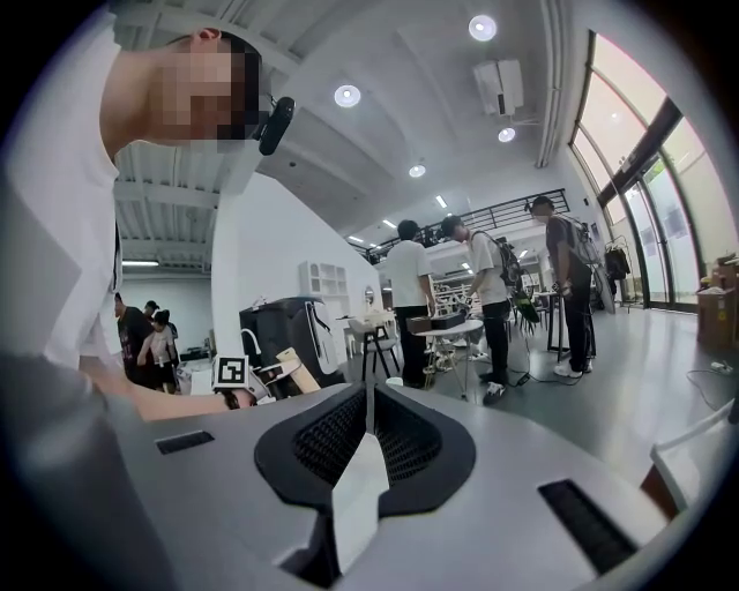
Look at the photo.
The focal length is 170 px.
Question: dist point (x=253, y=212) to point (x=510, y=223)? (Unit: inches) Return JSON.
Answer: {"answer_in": 241.5}

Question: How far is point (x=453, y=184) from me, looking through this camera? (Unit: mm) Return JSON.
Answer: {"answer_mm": 5045}

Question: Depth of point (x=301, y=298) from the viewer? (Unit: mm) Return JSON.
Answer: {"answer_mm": 1609}

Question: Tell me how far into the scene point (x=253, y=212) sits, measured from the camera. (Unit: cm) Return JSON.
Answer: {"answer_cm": 227.4}

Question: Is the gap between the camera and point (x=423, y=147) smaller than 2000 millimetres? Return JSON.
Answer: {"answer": false}

